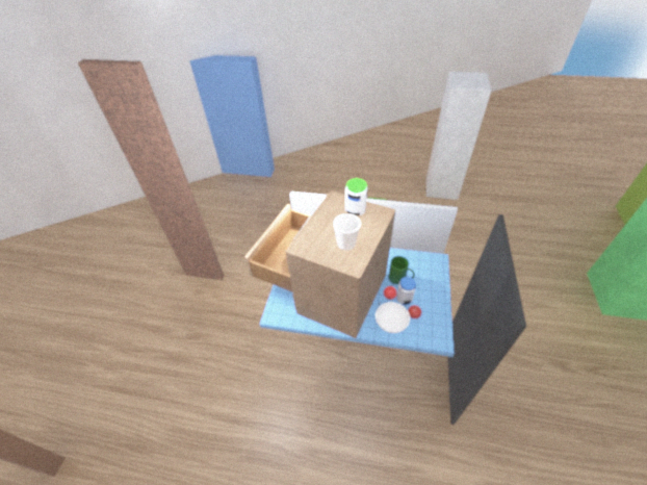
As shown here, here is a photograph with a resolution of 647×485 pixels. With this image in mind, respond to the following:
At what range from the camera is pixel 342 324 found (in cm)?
148.8

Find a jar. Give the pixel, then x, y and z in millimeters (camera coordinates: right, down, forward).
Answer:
[356, 197], at (121, -166, 1345)

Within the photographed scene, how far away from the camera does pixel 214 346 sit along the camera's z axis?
2.38 m

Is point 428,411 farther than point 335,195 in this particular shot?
Yes

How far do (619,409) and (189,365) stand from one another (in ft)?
8.21

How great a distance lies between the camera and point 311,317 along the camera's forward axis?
62.06 inches

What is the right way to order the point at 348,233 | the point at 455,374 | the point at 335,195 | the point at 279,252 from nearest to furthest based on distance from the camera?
the point at 348,233 → the point at 335,195 → the point at 279,252 → the point at 455,374

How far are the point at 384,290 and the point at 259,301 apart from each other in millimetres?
1229

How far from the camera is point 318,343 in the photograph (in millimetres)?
2362

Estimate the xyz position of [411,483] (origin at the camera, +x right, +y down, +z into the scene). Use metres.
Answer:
(0.441, 1.209, 1.831)

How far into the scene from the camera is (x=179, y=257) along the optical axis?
8.581 ft

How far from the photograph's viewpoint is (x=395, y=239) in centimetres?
199.8

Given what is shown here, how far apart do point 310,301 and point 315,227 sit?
0.31 m

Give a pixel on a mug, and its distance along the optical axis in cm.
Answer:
(398, 274), 164.4 cm

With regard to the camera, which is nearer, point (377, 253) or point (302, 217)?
point (377, 253)

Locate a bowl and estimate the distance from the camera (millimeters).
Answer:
(392, 317), 1581 millimeters

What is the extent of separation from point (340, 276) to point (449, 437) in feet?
4.35

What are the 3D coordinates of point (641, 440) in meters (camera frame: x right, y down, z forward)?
(1.670, 1.042, 1.925)

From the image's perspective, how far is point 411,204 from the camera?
181.0 centimetres

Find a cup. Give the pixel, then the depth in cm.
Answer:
(346,226), 131.2 cm

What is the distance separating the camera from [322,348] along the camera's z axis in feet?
7.68
